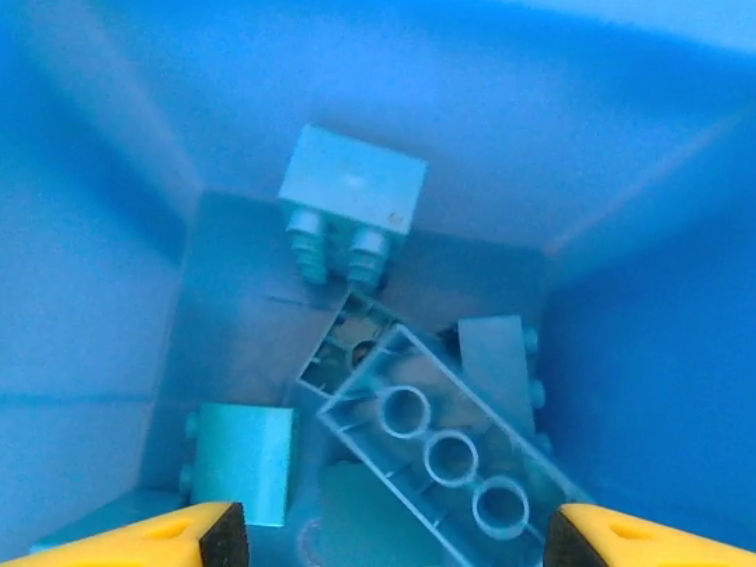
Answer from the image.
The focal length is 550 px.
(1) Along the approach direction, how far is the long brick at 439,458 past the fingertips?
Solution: 1.8 inches
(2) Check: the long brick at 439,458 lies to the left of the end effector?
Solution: No
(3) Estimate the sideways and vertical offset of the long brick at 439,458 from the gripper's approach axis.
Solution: Right: 0.4 inches / down: 0.9 inches
